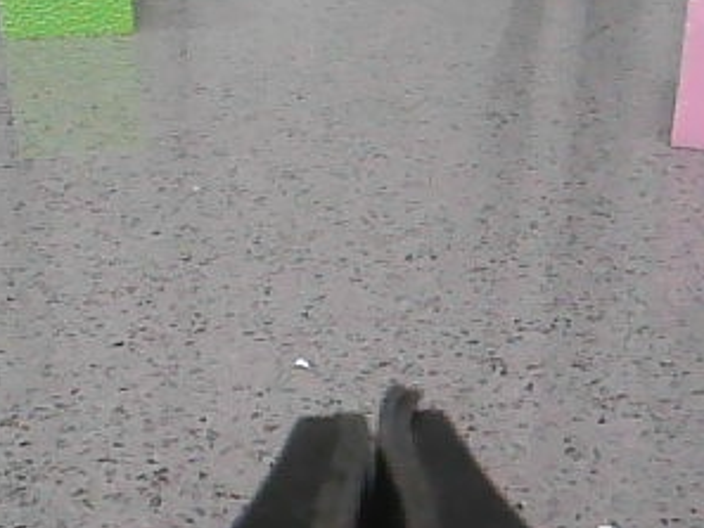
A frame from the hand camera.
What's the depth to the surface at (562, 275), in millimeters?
Approximately 330mm
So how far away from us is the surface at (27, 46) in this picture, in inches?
Approximately 21.2in
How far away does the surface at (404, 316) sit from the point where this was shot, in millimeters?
Approximately 309mm
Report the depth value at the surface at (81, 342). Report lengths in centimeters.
Approximately 30.1cm
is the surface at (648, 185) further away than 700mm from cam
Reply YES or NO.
NO
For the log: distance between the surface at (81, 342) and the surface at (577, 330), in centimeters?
Approximately 12.8cm
